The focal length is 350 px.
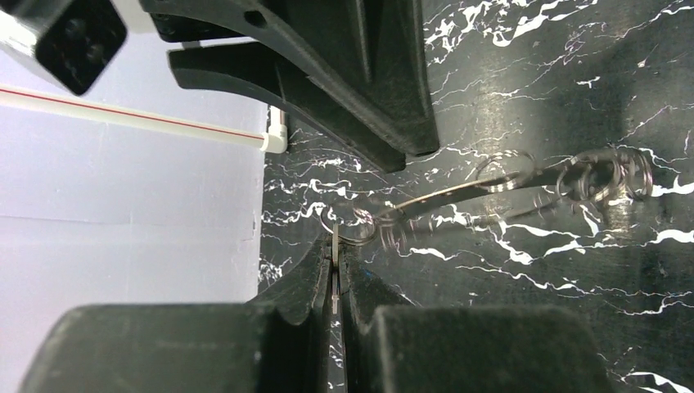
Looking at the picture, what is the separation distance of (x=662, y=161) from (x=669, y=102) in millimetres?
43

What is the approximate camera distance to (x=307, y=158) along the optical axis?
605mm

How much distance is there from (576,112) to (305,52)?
10.84 inches

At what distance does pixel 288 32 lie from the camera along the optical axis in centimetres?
12.2

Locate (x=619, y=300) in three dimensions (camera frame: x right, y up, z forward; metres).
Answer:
(0.214, -0.077, 0.267)

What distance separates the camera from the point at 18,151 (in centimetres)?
52.4

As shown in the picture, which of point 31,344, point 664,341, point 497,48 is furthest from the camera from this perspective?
point 31,344

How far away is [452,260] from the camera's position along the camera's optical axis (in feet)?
1.249

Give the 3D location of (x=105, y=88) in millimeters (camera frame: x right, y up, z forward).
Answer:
(-388, 185, 579)

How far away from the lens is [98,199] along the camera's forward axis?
22.89 inches

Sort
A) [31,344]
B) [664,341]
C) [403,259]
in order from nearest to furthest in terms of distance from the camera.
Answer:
[664,341]
[403,259]
[31,344]

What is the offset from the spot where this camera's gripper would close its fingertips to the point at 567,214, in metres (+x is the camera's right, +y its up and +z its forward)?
(0.195, 0.006, 0.149)

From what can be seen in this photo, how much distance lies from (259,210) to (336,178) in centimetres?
25.4

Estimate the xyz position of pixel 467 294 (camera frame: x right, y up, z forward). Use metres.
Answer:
(0.131, -0.098, 0.364)

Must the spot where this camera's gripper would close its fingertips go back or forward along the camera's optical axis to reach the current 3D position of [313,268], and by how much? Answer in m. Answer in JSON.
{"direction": "back", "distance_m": 0.046}

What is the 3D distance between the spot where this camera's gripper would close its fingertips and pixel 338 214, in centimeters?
38.3

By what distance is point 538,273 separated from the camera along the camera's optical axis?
31.4cm

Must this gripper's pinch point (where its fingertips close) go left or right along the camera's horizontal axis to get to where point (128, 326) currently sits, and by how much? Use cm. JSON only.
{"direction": "left", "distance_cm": 1.7}

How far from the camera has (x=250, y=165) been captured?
74.1 centimetres

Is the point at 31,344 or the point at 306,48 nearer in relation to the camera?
the point at 306,48

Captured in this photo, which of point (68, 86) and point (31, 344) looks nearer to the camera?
point (68, 86)

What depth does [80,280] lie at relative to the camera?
0.563m

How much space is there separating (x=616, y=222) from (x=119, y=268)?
0.681 m

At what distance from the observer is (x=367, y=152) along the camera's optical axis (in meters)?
0.170

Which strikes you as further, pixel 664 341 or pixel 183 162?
pixel 183 162

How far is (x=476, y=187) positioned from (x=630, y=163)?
128mm

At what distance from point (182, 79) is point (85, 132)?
20.83 inches
